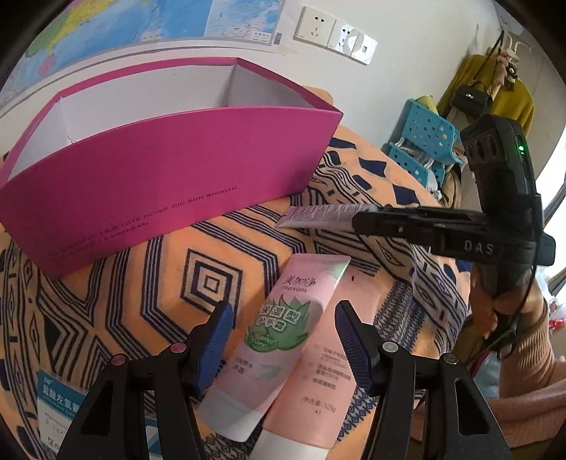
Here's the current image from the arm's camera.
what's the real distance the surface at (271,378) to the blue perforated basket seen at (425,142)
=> 33.8 inches
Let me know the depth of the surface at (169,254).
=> 6.0 inches
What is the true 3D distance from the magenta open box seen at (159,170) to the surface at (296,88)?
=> 6.7 inches
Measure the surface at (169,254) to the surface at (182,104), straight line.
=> 10.2 inches
